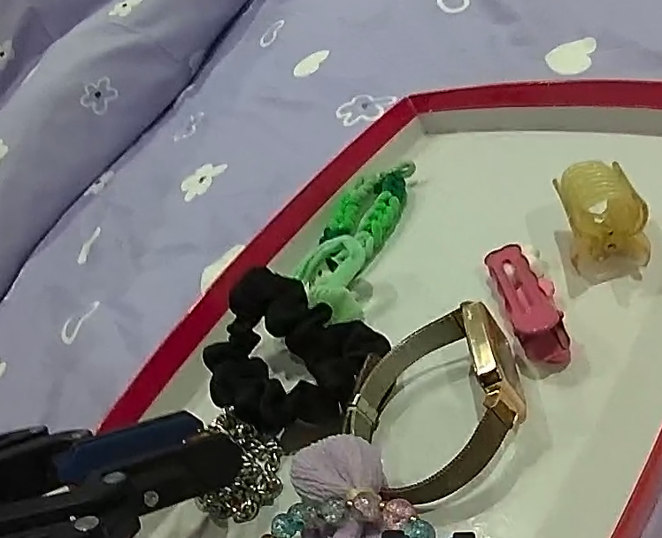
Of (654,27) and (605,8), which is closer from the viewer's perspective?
(654,27)

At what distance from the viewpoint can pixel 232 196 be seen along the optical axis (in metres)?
0.380

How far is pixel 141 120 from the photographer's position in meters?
0.629

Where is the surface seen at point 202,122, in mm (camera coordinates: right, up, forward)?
(-134, 155, 540)

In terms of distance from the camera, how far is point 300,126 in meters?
0.406

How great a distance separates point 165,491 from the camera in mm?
147

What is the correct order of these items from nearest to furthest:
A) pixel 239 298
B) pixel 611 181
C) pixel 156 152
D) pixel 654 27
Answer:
pixel 611 181, pixel 239 298, pixel 654 27, pixel 156 152

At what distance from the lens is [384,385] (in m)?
0.180

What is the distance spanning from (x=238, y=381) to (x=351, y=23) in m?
0.406

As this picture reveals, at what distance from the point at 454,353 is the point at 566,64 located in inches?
9.39

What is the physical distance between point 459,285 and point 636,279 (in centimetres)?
7.0

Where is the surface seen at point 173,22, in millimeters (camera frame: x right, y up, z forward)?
(-207, 322, 628)

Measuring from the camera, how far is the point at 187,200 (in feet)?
1.389

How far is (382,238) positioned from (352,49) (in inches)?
10.76

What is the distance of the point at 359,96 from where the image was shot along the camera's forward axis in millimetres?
394

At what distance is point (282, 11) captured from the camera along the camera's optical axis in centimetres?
60.7

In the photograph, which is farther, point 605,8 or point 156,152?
point 156,152

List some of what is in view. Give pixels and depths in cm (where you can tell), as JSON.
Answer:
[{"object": "black scrunchie", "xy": [278, 353]}, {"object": "folded quilt", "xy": [57, 65], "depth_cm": 59.6}, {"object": "gold ring", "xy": [242, 481]}, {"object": "pink clip", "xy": [530, 309], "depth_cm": 16.3}, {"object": "gold watch", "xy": [481, 375], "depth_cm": 14.2}, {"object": "purple bow hair tie", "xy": [336, 471]}]
